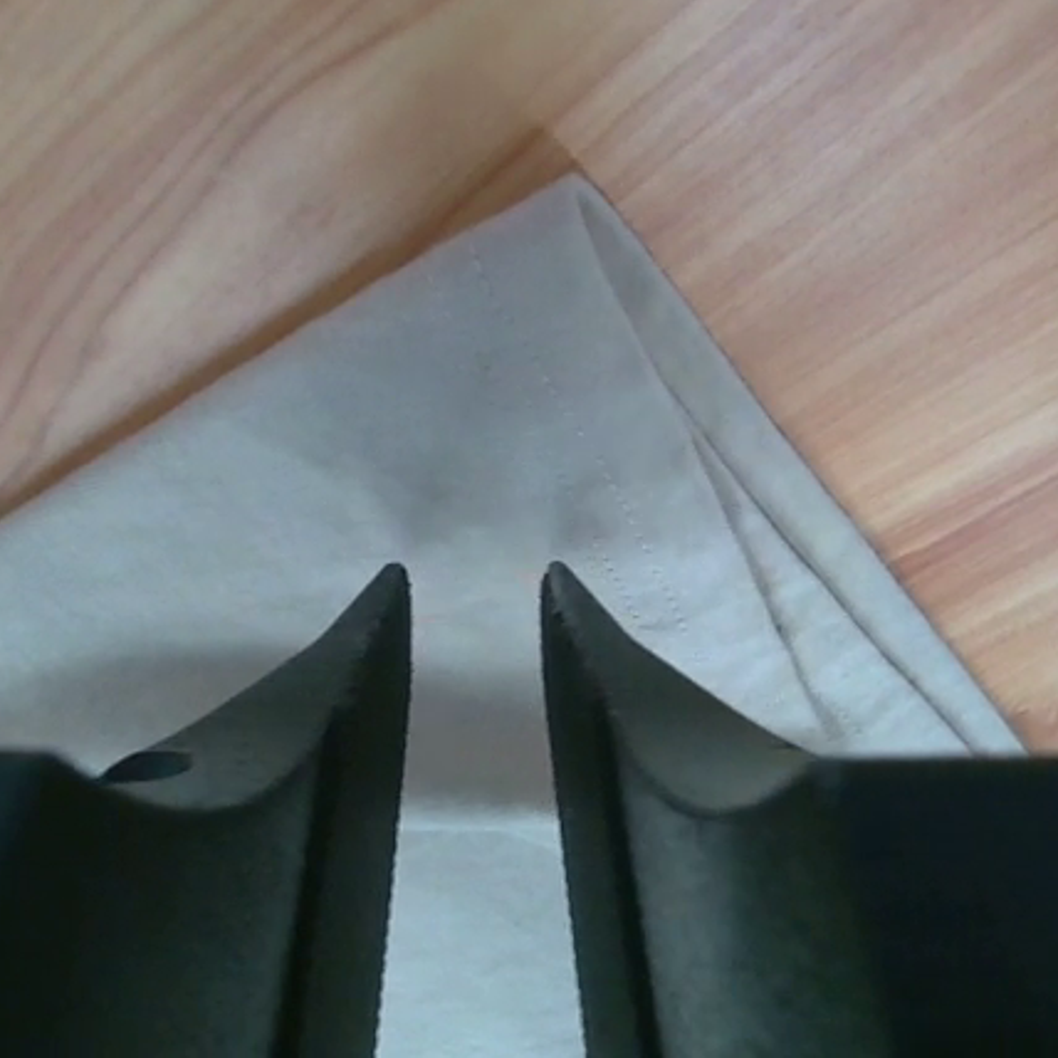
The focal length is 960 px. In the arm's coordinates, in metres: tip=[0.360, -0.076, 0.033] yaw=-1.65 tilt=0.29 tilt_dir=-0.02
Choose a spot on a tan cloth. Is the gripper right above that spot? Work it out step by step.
Tan cloth: pixel (520, 404)
Spot straight below the gripper: (478, 542)
Error right in the picture ~ 0.007 m
Error up in the picture ~ 0.028 m
Picture right, in the arm's axes = (cos(yaw), sin(yaw)) = (cos(-1.65), sin(-1.65)) = (-0.079, -0.997)
Picture up, in the arm's axes = (-sin(yaw), cos(yaw)) = (0.997, -0.079)
Move = error right * picture right + error up * picture up = 0.007 * (-0.079, -0.997) + 0.028 * (0.997, -0.079) = (0.027, -0.009) m
Goal = tip + move = (0.360, -0.076) + (0.027, -0.009) = (0.387, -0.085) m
Length of the move = sqrt(0.027**2 + (-0.009)**2) = 0.028 m
Lined up (within 0.02 m)? 0.028 >= 0.02, so no
